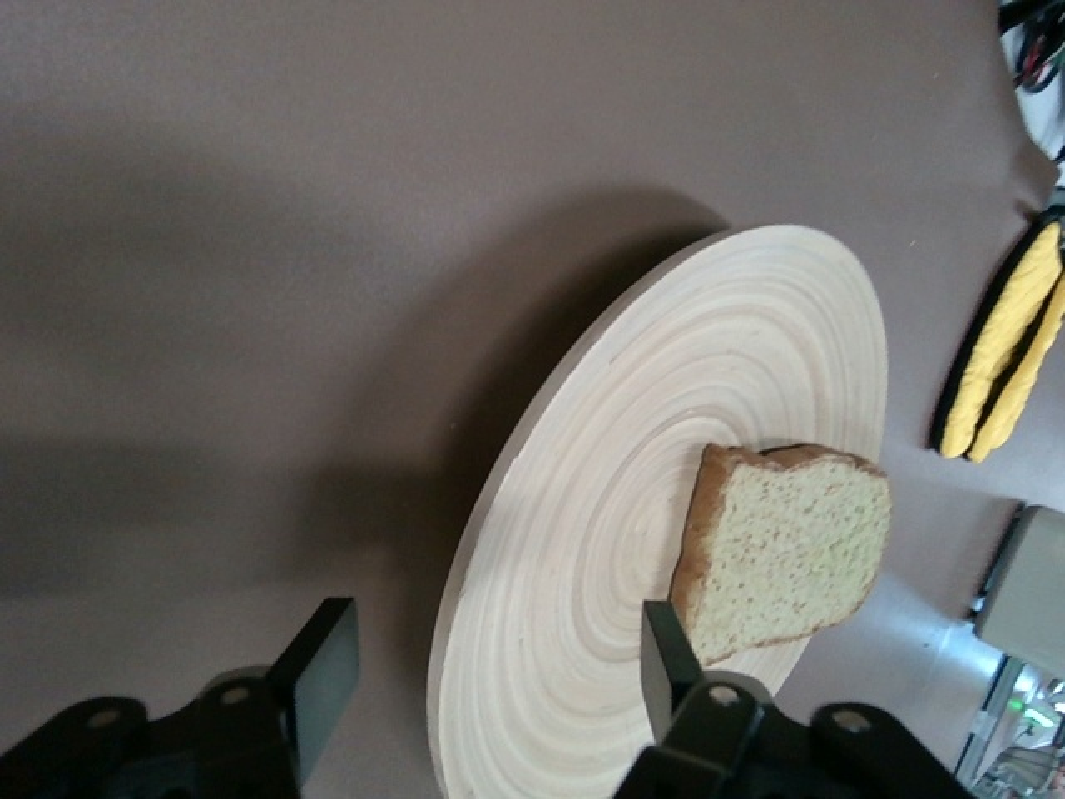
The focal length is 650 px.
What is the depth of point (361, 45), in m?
0.167
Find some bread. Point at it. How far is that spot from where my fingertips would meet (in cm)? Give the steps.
Where the fingertips would meet: at (497, 650), depth ~ 16.4 cm
Bread: at (782, 551), depth ~ 34.2 cm
Forward = object depth - fingertip depth = 34.2 - 16.4 = 17.8 cm
Right of the fingertips ~ 14.1 cm
Down from the fingertips ~ 1.5 cm
Total distance = sqrt(forward**2 + right**2 + down**2) = sqrt(17.8**2 + 14.1**2 + 1.5**2) = 22.8 cm
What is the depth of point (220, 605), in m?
0.188
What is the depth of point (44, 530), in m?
0.152
